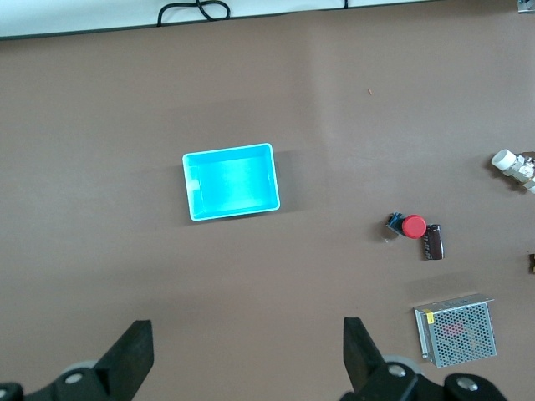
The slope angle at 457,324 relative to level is 3°.
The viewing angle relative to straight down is 1°.
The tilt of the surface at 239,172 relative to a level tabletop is 1°.
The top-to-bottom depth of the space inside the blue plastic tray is 68 mm.
